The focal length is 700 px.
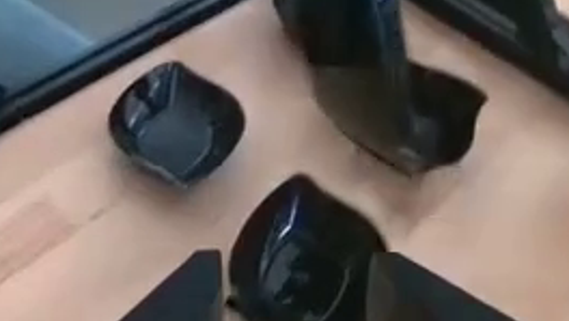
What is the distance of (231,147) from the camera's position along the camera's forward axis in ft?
1.63

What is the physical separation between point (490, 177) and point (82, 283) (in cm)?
34.6

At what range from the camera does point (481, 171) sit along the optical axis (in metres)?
0.59

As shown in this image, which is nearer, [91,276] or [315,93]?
[91,276]

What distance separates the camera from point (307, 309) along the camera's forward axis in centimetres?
41.6

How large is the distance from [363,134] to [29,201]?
266mm

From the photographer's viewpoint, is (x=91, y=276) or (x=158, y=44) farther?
(x=158, y=44)

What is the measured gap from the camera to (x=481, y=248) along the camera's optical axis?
1.759ft

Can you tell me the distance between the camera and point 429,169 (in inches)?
21.98

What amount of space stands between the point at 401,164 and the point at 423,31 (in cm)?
19.8

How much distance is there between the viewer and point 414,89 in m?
0.60

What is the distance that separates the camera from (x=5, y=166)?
441 mm

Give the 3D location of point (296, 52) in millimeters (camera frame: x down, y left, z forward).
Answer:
(-98, -9, 646)

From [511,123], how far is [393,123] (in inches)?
5.40

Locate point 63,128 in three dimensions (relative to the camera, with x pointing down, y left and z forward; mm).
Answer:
(-22, 154, 474)

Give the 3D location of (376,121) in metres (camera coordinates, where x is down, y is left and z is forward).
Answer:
(-0.030, -0.071, 0.565)

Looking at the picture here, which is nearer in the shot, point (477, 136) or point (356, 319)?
point (356, 319)

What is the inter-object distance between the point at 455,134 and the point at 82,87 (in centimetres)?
29.5

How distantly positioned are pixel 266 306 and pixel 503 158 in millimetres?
286

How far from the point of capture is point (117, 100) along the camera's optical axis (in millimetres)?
477

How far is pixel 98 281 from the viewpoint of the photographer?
40.2cm
